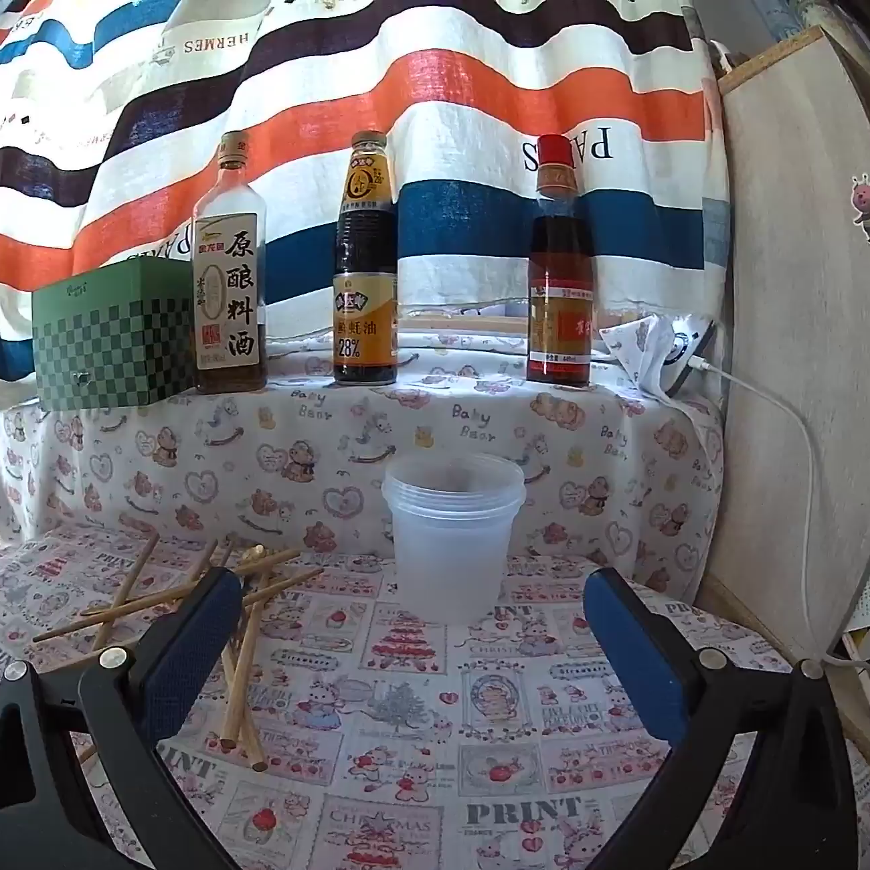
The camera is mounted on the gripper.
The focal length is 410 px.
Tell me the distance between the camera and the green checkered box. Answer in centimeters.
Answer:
28.3 cm
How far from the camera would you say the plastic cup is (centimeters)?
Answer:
24.2 cm
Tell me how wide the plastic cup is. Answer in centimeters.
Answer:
7.7 cm
